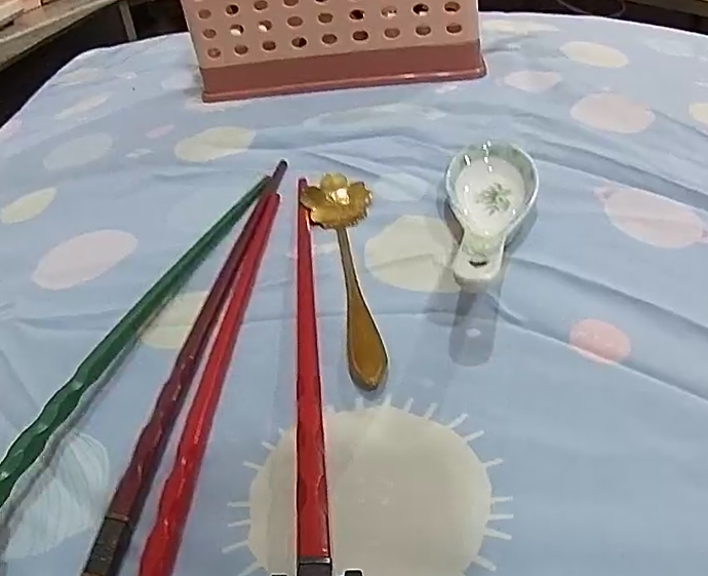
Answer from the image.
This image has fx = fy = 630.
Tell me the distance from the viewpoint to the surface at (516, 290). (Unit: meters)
0.210

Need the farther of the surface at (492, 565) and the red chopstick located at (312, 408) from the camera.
red chopstick located at (312, 408)

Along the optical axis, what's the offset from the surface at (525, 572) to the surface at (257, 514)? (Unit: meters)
0.021

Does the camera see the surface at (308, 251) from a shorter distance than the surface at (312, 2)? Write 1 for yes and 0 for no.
1

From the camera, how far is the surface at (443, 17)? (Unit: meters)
0.367

